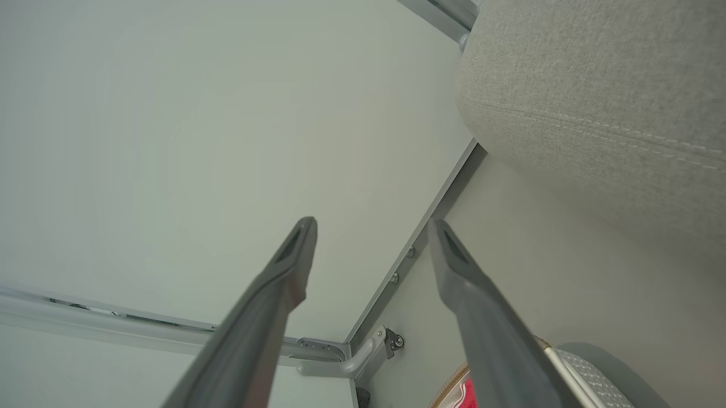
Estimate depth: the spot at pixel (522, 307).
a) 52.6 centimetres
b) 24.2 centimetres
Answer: a)
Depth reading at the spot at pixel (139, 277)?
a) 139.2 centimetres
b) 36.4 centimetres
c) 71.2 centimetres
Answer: c)
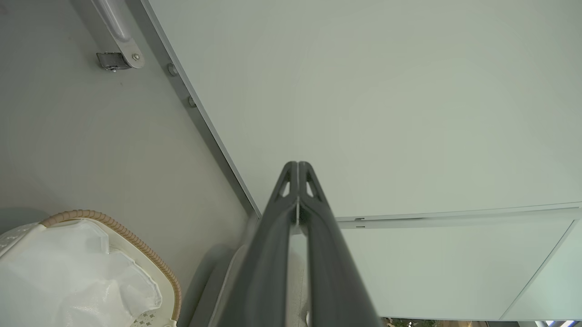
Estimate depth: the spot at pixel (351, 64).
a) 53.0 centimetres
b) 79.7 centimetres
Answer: a)
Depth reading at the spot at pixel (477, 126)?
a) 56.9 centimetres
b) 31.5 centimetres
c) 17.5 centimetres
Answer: a)
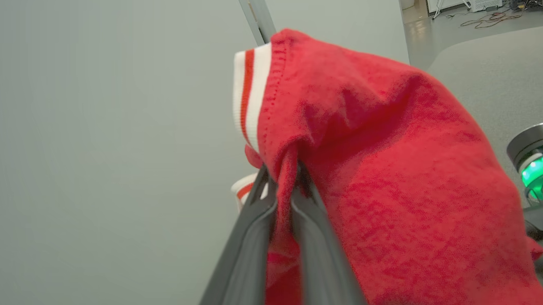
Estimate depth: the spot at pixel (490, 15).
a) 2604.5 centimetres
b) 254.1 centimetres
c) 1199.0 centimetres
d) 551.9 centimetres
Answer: b)
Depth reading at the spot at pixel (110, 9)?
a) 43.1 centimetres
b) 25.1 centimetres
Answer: a)
